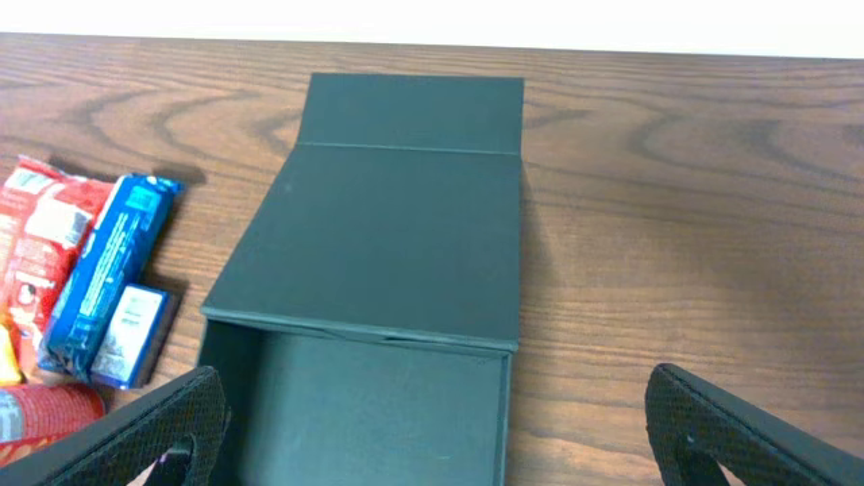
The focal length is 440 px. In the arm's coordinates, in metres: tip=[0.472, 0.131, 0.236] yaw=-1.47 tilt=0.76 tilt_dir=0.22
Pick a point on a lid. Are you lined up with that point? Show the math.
Lid: pixel (392, 231)
Where the gripper would land if it went straight down: (466, 392)
Error right in the image ≈ -0.053 m
Error up in the image ≈ 0.116 m
Image right, in the arm's axes = (cos(yaw), sin(yaw)) = (cos(-1.47), sin(-1.47)) = (0.101, -0.995)
Image up, in the arm's axes = (-sin(yaw), cos(yaw)) = (0.995, 0.101)
Move = error right × image right + error up × image up = -0.053 × (0.101, -0.995) + 0.116 × (0.995, 0.101) = (0.110, 0.064) m
New position = tip + move = (0.472, 0.131) + (0.110, 0.064) = (0.582, 0.195) m
Distance to move = √(0.110² + 0.064²) = 0.127 m
Lined up (within 0.02 m)? 0.127 ≥ 0.02, so no
